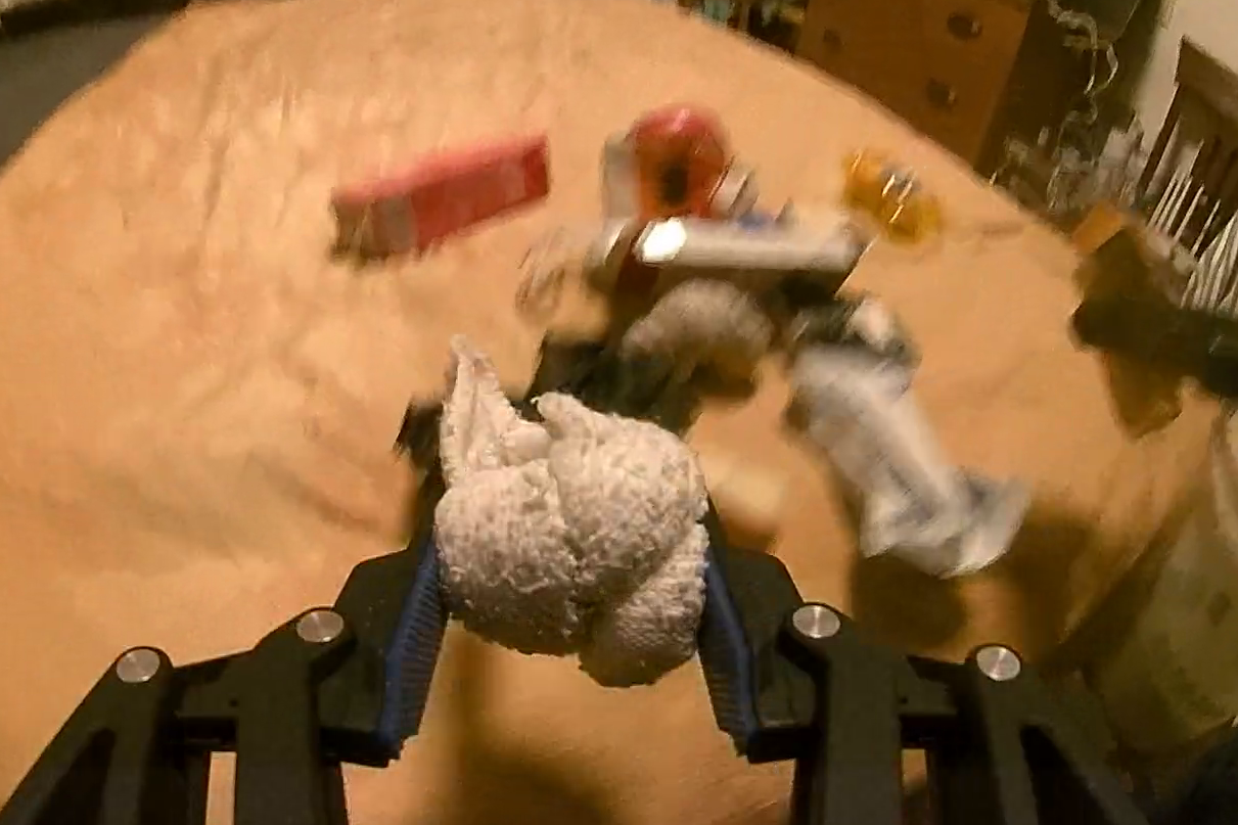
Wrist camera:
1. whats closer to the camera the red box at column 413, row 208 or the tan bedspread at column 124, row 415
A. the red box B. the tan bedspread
B
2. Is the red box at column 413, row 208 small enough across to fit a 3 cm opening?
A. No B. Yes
A
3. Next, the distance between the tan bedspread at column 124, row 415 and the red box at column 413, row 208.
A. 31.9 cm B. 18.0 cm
B
